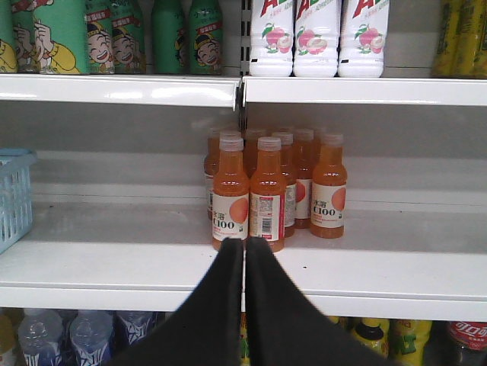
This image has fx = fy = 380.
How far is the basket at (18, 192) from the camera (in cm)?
70.5
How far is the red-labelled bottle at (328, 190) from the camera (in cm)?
70.9
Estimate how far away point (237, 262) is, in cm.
9.7
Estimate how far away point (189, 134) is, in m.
0.837
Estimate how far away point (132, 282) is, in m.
0.558
